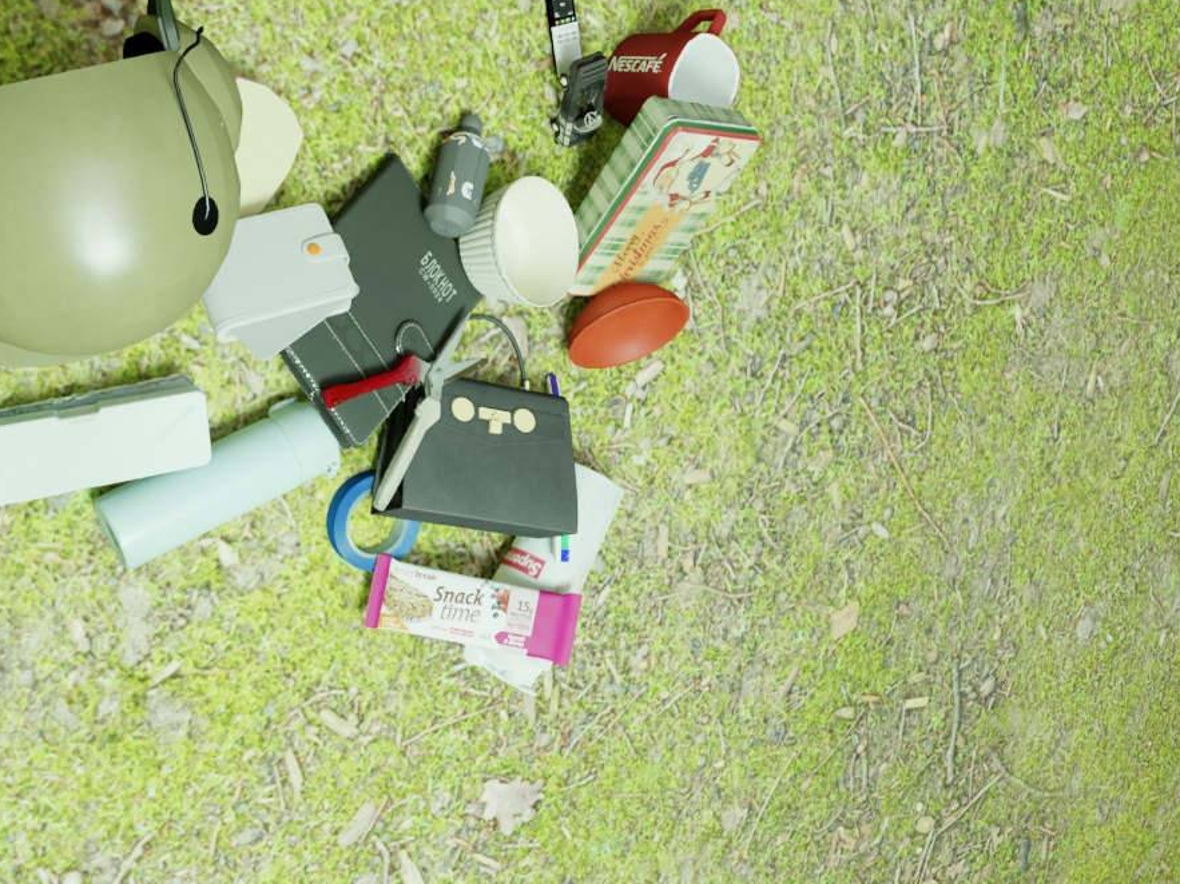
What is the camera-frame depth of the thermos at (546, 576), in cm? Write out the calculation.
Edges: (588, 467), (497, 677)
Actual size across the line of sight ≈ 22.6 cm
Size in the image = √((588 − 497)² + (677 − 467)²) = 229 px
Focal length ≈ 1230 px
Depth = focal length × actual size ÷ size in the image = 1230 × 22.6 ÷ 229 = 121.4 cm
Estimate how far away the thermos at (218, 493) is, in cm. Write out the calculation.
Edges: (104, 532), (328, 427)
Actual size across the line of sight ≈ 20.6 cm
Size in the image = √((328 − 104)² + (532 − 427)²) = 247 px
Depth = focal length × actual size ÷ size in the image = 1230 × 20.6 ÷ 247 = 102.6 cm
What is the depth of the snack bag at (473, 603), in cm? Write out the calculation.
Edges: (370, 588), (575, 631)
Actual size across the line of sight ≈ 19.5 cm
Size in the image = √((575 − 370)² + (631 − 588)²) = 209 px
Depth = focal length × actual size ÷ size in the image = 1230 × 19.5 ÷ 209 = 114.8 cm
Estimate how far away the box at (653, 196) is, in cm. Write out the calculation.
Edges: (713, 107), (584, 296)
Actual size across the line of sight ≈ 20.9 cm
Size in the image = √((713 − 584)² + (296 − 107)²) = 229 px
Depth = focal length × actual size ÷ size in the image = 1230 × 20.9 ÷ 229 = 112.3 cm
